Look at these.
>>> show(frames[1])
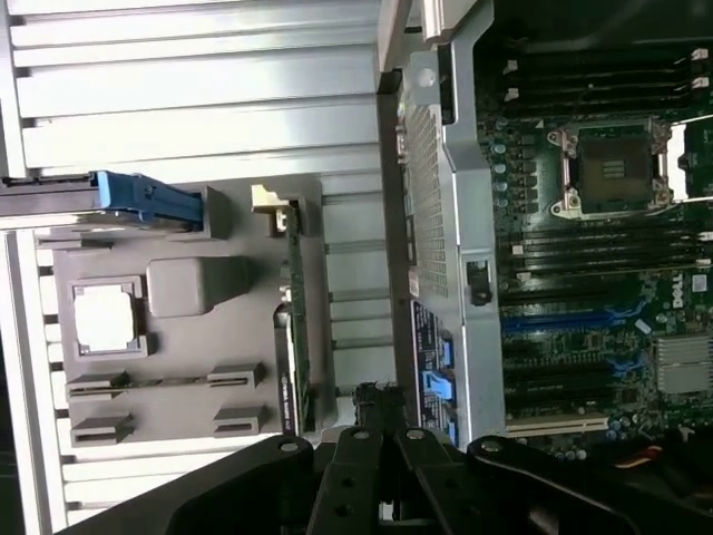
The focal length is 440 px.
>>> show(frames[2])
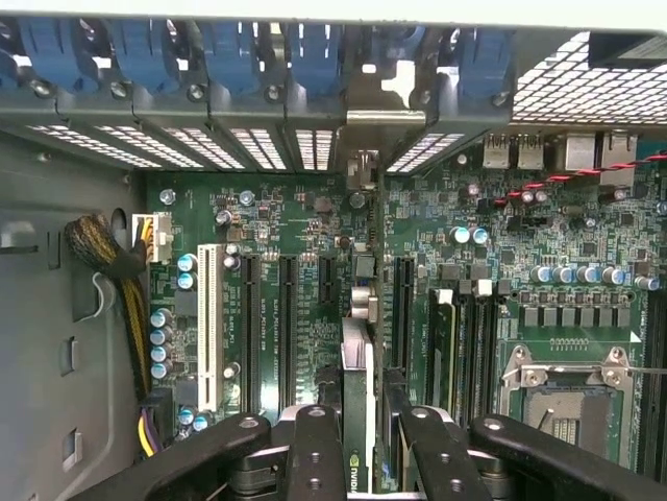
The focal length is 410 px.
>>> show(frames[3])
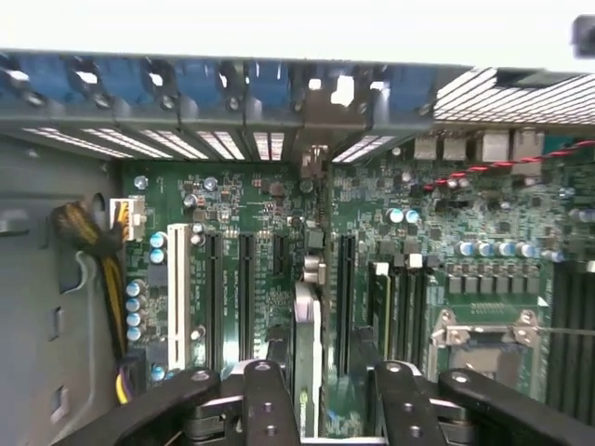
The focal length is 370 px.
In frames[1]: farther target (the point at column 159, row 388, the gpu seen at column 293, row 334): point at column 159, row 388
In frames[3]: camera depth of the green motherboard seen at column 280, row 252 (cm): 22.1
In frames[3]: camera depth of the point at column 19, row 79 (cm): 10.7
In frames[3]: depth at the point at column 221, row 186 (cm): 22.3
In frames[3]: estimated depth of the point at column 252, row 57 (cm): 7.5
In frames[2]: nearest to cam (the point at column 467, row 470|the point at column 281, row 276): point at column 467, row 470
